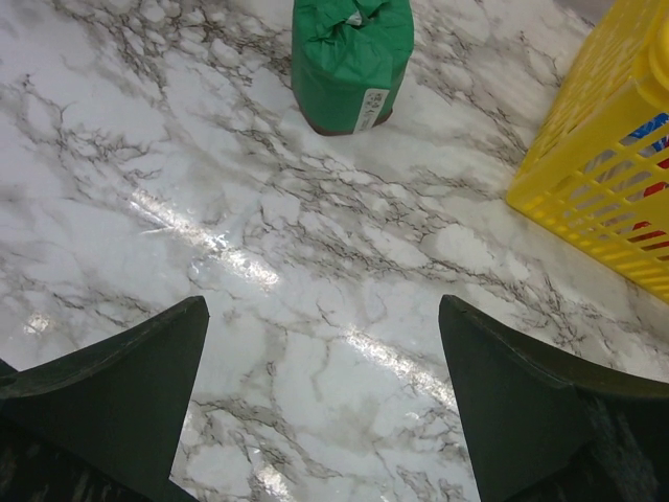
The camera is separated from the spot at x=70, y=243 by 383 millimeters.
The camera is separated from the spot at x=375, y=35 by 336 millimeters.
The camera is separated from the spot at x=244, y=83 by 444 millimeters.
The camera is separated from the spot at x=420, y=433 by 384 millimeters.
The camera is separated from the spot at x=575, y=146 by 315 millimeters.
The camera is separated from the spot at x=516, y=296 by 427 millimeters.
